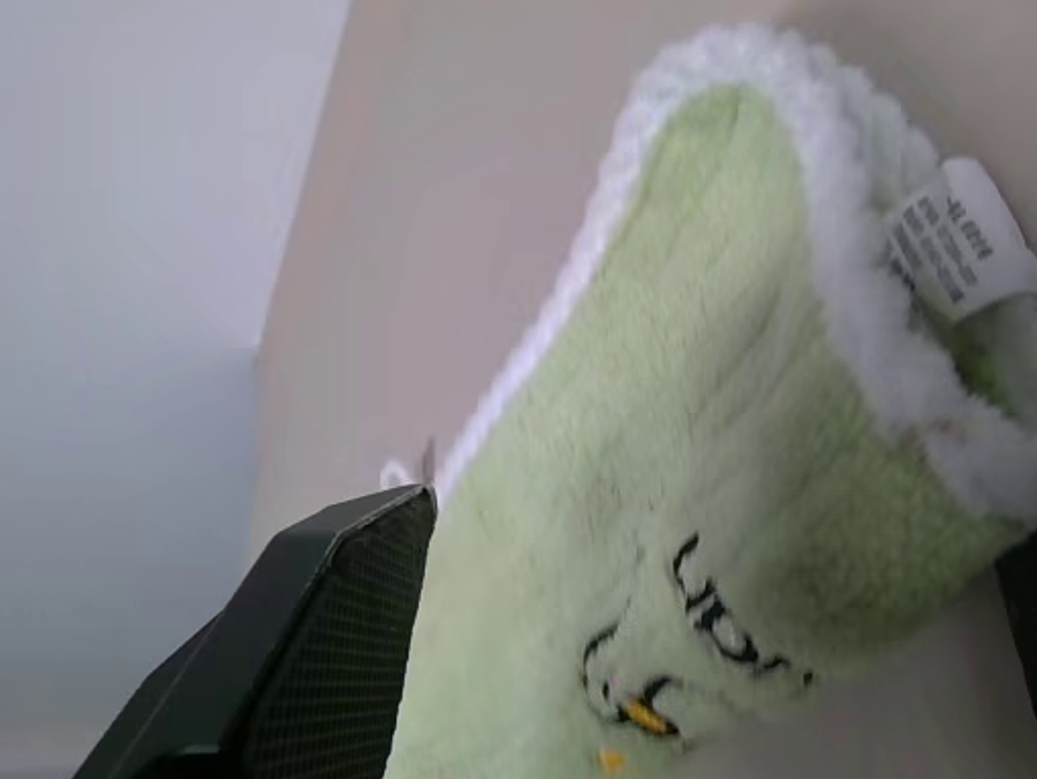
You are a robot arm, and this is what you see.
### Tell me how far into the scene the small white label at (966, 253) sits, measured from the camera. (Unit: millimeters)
84

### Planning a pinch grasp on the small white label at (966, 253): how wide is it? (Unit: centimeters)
1.4

